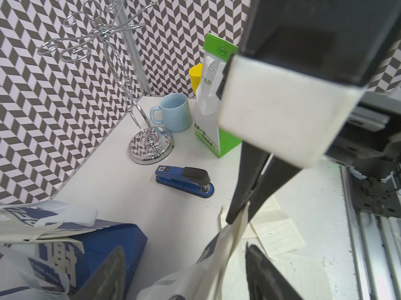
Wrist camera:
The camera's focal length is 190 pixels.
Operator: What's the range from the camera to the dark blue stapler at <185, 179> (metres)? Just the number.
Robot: 0.451
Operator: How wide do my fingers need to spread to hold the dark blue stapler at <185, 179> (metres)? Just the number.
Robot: 0.060
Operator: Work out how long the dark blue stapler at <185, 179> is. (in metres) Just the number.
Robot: 0.147
